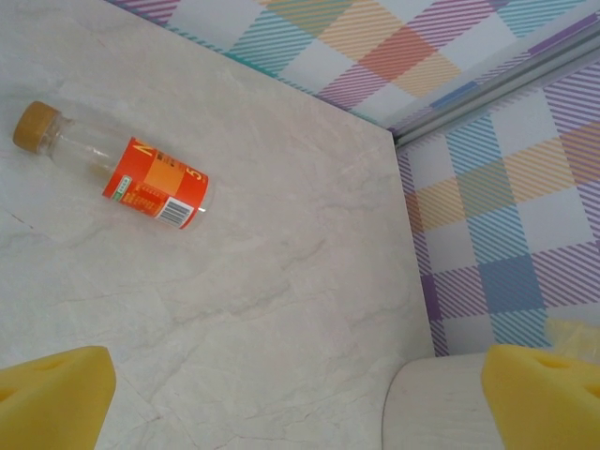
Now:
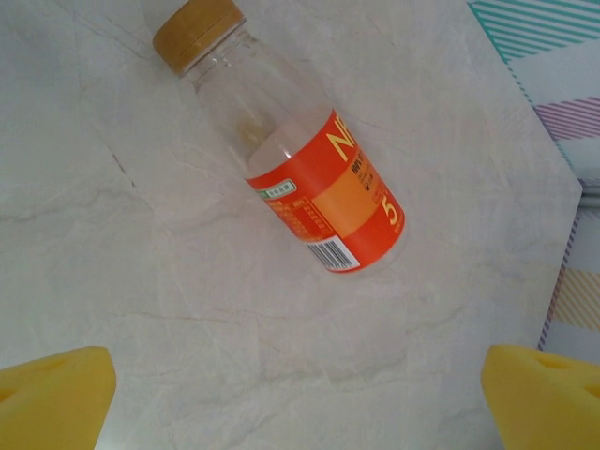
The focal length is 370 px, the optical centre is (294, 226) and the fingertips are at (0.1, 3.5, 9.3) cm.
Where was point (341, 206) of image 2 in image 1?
[162, 177]
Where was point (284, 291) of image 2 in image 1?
[166, 263]
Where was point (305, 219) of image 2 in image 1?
[147, 196]
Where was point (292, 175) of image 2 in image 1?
[125, 172]
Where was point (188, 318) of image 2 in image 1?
[102, 296]
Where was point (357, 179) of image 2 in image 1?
[163, 162]
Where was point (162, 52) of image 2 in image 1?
[20, 145]
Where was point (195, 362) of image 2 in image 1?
[119, 322]
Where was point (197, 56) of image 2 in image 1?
[40, 139]
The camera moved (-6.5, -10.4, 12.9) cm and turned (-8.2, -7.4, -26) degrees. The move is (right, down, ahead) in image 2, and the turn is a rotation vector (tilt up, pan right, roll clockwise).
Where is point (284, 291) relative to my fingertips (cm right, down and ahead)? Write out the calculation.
Match in image 1: (166, 263)
Lens distortion: small
With the camera's turn undone = (166, 263) rotated by (8.2, 7.4, 26) degrees = (224, 164)
Shift in y = 164 - 291 = -127 px
Pixels from centre = 164 - 226 = -62 px
Depth = (focal length * move down - pixels from centre * move ahead) / shift = (370 * (-10.4) - (-62) * 12.9) / (-127) = (-3848 - (-799.8)) / (-127) = -3048.2 / (-127) = 24.0 cm
Right of the camera = (x - centre x) * depth / focal length = (284 - 294) * 24.0 / 370 = -0.6 cm
Down from the camera = (y - centre y) * depth / focal length = (291 - 226) * 24.0 / 370 = 4.2 cm
From the fingertips = (right, down, depth) - fingertips = (-0.6, 4.2, 24.0) - (0.1, 3.5, 9.3) = (-0.7, 0.7, 14.7) cm
Would the fingertips close on that exact spot? no
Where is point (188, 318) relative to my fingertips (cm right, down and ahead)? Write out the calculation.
Match in image 1: (102, 296)
Lens distortion: small
With the camera's turn undone = (102, 296) rotated by (8.2, 7.4, 26) degrees = (159, 166)
Shift in y = 166 - 318 = -152 px
Pixels from centre = 166 - 226 = -60 px
Depth = (focal length * move down - pixels from centre * move ahead) / shift = (370 * (-10.4) - (-60) * 12.9) / (-152) = (-3848 - (-774)) / (-152) = -3074 / (-152) = 20.2 cm
Right of the camera = (x - centre x) * depth / focal length = (188 - 294) * 20.2 / 370 = -5.8 cm
Down from the camera = (y - centre y) * depth / focal length = (318 - 226) * 20.2 / 370 = 5.0 cm
From the fingertips = (right, down, depth) - fingertips = (-5.8, 5.0, 20.2) - (0.1, 3.5, 9.3) = (-5.9, 1.5, 10.9) cm
Would the fingertips close on that exact spot? no
